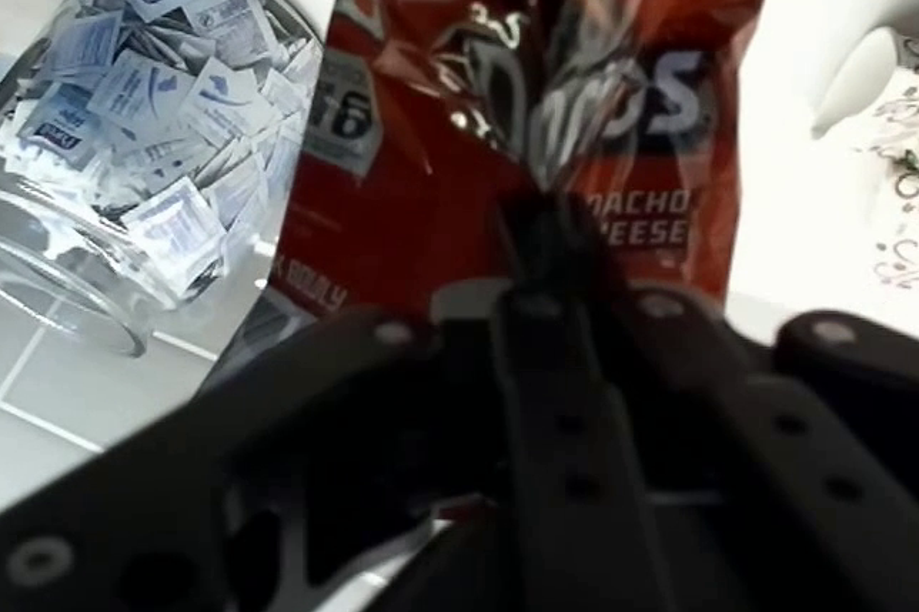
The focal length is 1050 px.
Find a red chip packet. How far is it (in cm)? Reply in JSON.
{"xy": [548, 2], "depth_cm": 15.3}
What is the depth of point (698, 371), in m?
0.11
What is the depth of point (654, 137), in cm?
16.8
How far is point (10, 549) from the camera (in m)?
0.09
